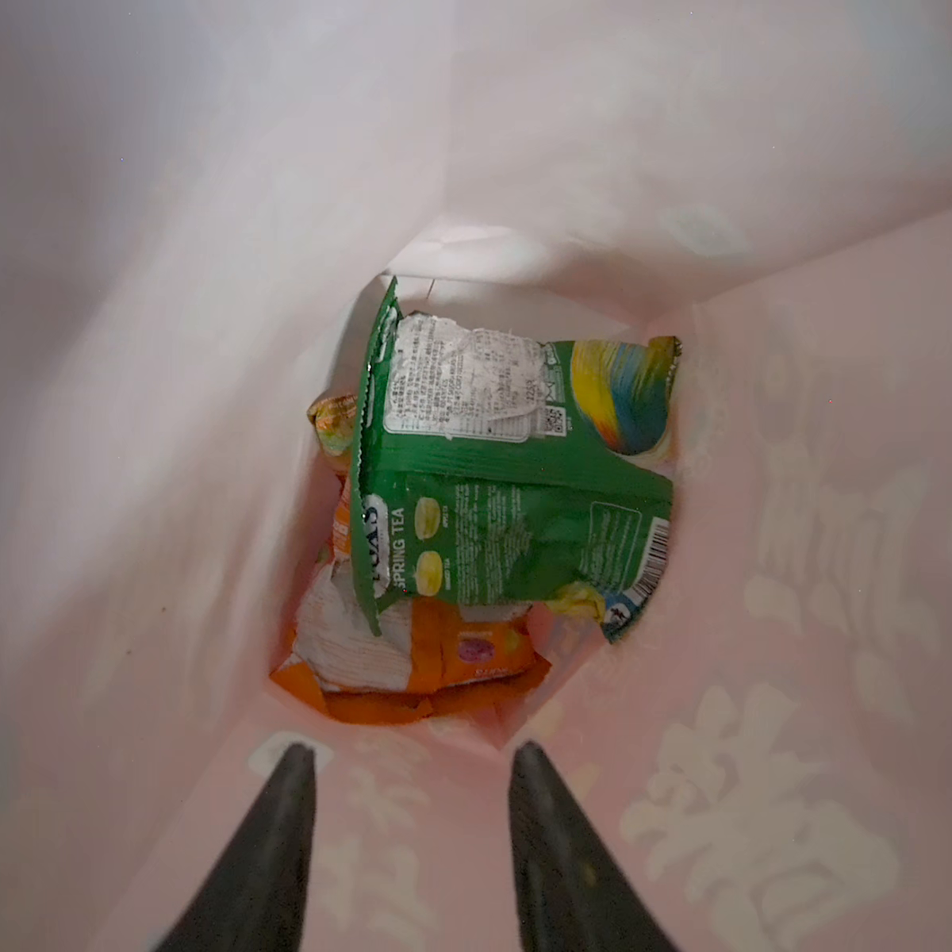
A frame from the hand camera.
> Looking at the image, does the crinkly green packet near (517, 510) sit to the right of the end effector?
Yep.
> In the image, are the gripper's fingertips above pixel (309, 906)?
Yep.
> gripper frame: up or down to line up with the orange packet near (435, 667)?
To aim directly at the orange packet near (435, 667), the end effector must shift, in its own frame, down.
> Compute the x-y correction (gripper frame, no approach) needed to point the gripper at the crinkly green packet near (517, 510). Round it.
It's 2 in right and 1 in down in the gripper's frame.
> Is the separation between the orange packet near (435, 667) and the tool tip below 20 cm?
Yep.
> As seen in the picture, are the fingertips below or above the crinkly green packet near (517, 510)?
In the picture, the fingertips are below the crinkly green packet near (517, 510).
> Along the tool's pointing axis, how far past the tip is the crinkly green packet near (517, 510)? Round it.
I'd say 5 in.
